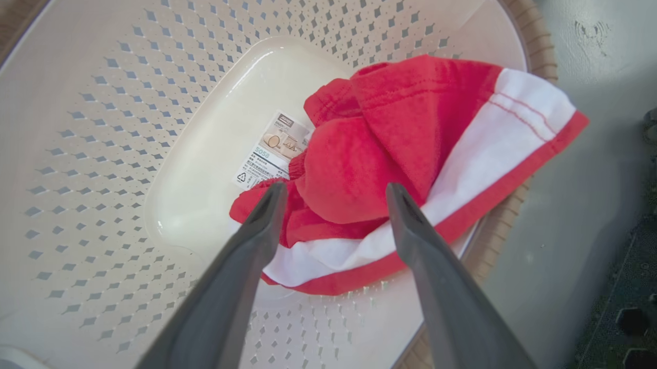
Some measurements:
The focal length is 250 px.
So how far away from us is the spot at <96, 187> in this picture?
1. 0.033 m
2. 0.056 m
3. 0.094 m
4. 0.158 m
4. 0.158 m
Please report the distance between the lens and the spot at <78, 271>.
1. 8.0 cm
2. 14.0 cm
2. 14.0 cm
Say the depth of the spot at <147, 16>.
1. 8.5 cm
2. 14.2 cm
2. 14.2 cm
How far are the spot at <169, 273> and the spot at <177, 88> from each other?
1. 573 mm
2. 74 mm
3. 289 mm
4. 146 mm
4. 146 mm
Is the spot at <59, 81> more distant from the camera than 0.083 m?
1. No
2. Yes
2. Yes
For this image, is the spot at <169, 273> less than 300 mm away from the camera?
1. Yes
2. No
1. Yes
